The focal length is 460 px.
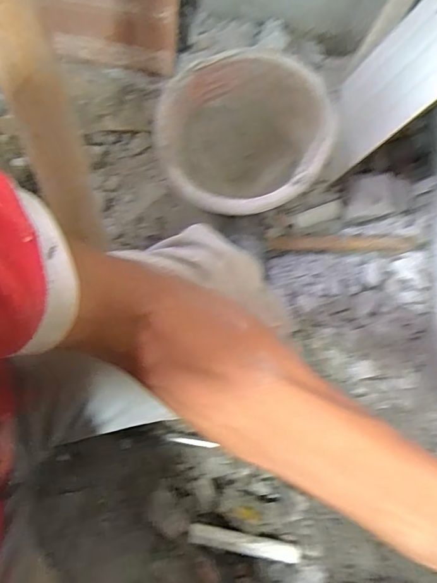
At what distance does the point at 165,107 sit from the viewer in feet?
2.23

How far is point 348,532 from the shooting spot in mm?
647

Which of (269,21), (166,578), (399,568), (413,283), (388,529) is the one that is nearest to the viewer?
(388,529)

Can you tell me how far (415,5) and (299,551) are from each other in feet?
2.84

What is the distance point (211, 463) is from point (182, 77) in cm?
55.7

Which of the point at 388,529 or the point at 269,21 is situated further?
the point at 269,21

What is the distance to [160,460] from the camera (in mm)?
646

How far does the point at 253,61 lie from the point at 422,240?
0.40m

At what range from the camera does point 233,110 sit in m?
0.77

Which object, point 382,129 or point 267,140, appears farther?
point 267,140

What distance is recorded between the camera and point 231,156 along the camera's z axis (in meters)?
0.79

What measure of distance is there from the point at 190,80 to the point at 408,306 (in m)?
0.48

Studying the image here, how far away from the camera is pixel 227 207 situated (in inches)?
25.55

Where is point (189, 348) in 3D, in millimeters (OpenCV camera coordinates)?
(-17, 34, 282)

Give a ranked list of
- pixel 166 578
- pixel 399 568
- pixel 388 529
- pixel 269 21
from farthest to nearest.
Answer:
1. pixel 269 21
2. pixel 399 568
3. pixel 166 578
4. pixel 388 529

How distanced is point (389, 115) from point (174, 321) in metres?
0.58

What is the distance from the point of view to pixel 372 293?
0.75 m

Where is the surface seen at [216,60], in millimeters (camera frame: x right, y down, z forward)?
(-2, -349, 700)

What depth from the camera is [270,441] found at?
0.28 meters

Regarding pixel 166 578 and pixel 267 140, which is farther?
pixel 267 140

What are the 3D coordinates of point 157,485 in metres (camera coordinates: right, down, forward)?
(-0.083, 0.265, 0.632)

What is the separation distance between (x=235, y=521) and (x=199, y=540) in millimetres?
59

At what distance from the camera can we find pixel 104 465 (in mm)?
664
